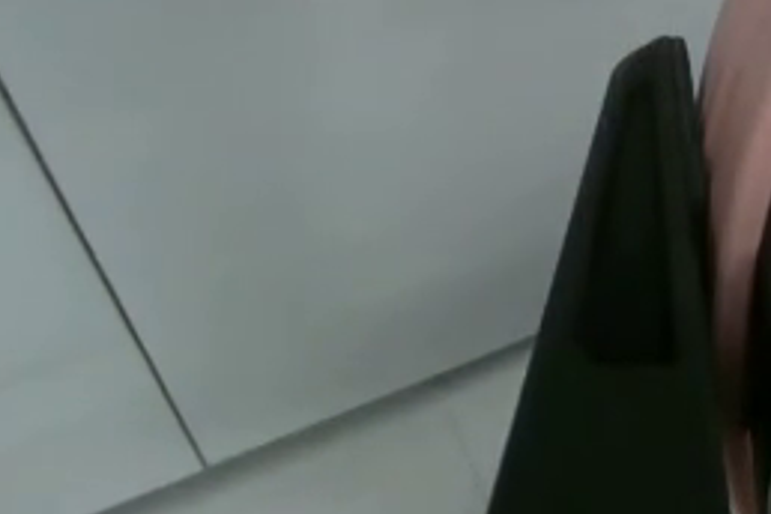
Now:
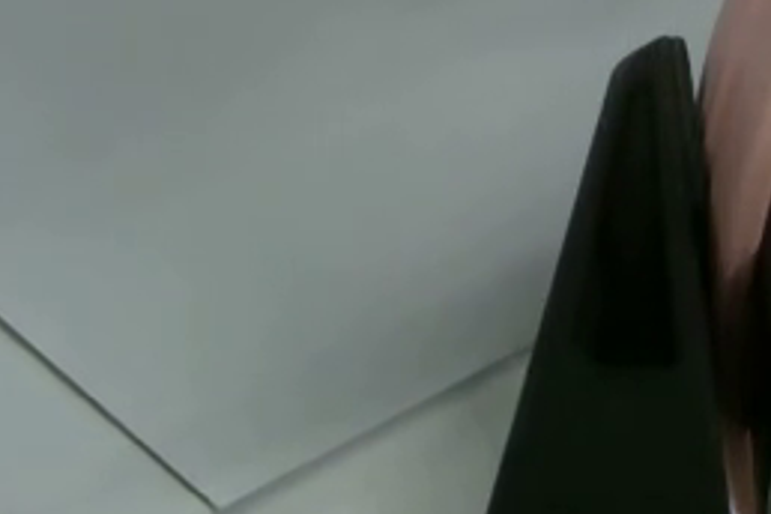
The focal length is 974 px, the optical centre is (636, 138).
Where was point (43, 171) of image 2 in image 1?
[113, 83]
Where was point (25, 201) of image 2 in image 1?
[97, 107]
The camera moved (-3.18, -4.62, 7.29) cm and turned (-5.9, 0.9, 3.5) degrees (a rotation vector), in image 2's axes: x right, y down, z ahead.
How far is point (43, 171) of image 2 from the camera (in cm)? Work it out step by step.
Same point in image 1: (113, 83)
Lens distortion: small
Without the rotation = (113, 83) rotated by (5.9, -0.9, -3.5) degrees = (82, 14)
Shift in y = 14 - 171 = -157 px
Pixels from centre = 14 - 138 = -124 px
Depth = (focal length · move down - pixels from centre · move ahead) / shift = (974 · (-4.62) - (-124) · 7.29) / (-157) = (-4499.88 - (-903.96)) / (-157) = -3595.92 / (-157) = 22.9 cm
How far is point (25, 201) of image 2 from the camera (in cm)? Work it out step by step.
Same point in image 1: (97, 107)
Lens distortion: small
Without the rotation = (97, 107) rotated by (5.9, -0.9, -3.5) degrees = (69, 39)
Shift in y = 39 - 201 = -162 px
Pixels from centre = 39 - 138 = -99 px
Depth = (focal length · move down - pixels from centre · move ahead) / shift = (974 · (-4.62) - (-99) · 7.29) / (-162) = (-4499.88 - (-721.71)) / (-162) = -3778.17 / (-162) = 23.3 cm
